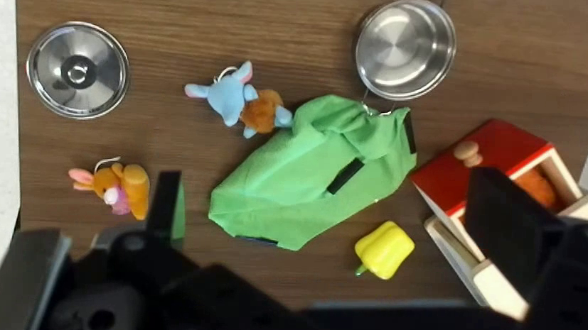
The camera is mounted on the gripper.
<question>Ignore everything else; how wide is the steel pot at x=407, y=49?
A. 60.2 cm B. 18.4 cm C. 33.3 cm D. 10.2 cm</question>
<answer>D</answer>
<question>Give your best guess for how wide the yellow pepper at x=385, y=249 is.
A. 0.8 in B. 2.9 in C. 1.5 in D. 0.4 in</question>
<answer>B</answer>
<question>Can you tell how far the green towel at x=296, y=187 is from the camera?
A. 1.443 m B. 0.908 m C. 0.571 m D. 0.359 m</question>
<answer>C</answer>
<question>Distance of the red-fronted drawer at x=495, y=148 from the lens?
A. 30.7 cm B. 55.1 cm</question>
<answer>B</answer>
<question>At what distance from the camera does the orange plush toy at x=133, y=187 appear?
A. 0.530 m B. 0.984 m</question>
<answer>A</answer>
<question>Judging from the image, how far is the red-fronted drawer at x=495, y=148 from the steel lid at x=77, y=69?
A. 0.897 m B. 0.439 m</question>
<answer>B</answer>
